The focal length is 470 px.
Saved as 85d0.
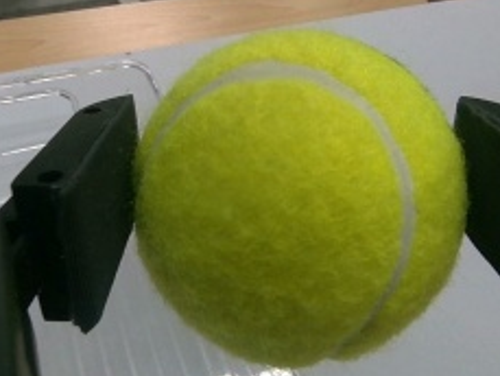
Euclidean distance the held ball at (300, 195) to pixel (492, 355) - 20.5 centimetres
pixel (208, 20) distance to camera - 42.8 centimetres
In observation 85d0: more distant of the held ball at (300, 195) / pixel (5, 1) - Pixel (5, 1)
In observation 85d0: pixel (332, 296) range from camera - 8.3 centimetres
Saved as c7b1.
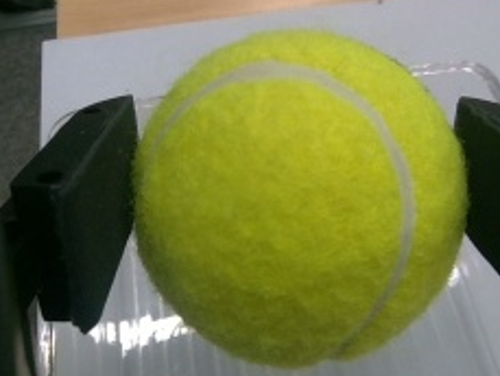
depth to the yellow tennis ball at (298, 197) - 8.0 centimetres
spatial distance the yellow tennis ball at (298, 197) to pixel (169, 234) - 2.7 centimetres
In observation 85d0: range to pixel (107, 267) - 9.1 centimetres
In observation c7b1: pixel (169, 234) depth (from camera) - 9.1 centimetres
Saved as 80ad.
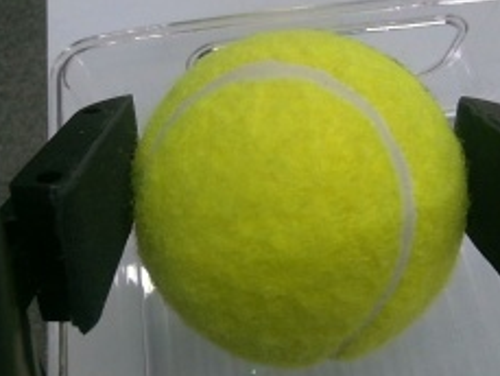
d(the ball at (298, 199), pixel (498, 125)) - 4.5 centimetres
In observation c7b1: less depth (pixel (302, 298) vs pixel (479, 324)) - Pixel (302, 298)
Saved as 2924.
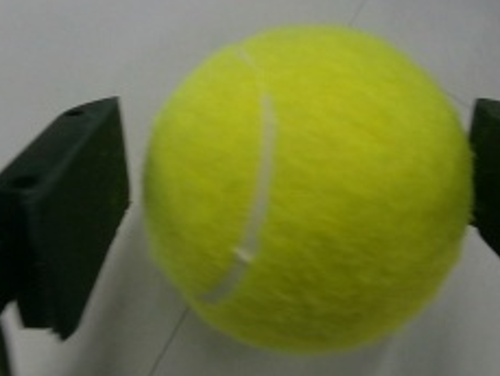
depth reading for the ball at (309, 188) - 7.6 centimetres
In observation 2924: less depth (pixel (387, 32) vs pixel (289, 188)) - Pixel (289, 188)
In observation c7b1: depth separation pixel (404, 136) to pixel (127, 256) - 12.6 centimetres
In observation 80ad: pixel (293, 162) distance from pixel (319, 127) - 0.8 centimetres
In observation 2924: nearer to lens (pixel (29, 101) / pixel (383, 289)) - Pixel (383, 289)
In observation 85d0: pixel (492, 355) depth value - 23.1 centimetres
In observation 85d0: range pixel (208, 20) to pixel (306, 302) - 38.8 centimetres
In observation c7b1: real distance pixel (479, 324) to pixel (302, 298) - 14.8 centimetres
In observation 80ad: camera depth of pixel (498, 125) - 9.2 centimetres
